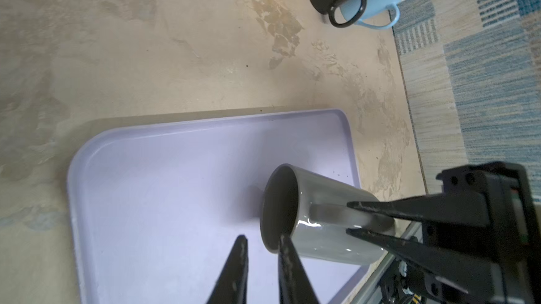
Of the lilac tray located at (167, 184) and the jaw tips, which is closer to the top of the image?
the lilac tray located at (167, 184)
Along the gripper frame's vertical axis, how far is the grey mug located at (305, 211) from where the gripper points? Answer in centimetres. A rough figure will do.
down: 5cm
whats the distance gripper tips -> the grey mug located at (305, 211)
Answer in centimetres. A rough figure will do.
10cm
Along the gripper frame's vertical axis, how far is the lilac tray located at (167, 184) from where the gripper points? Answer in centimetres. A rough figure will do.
down: 4cm
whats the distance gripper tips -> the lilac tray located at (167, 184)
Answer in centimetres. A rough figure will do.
13cm
